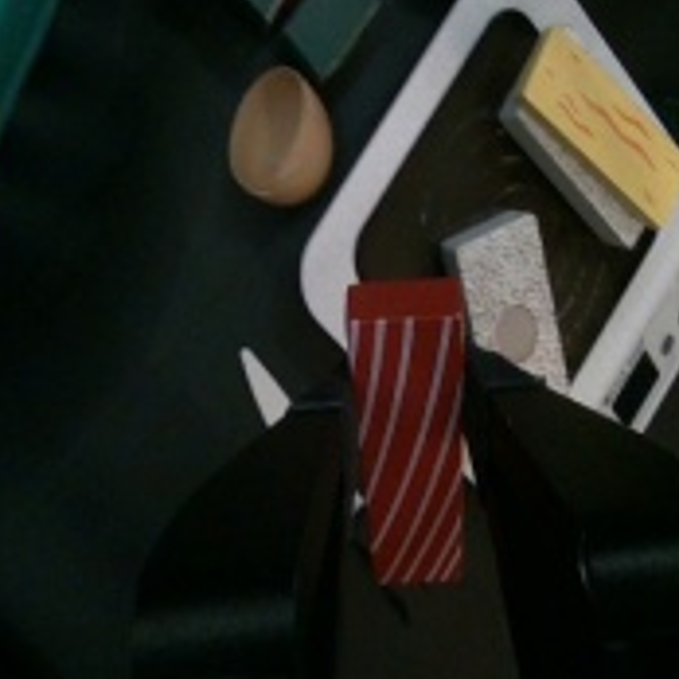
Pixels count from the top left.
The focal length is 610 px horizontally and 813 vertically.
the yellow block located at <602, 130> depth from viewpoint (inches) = 9.2
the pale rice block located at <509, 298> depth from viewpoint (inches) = 9.7
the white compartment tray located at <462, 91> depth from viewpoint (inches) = 9.9
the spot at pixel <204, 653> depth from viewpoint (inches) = 2.9
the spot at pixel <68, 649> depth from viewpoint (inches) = 11.7
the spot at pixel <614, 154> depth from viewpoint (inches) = 9.3
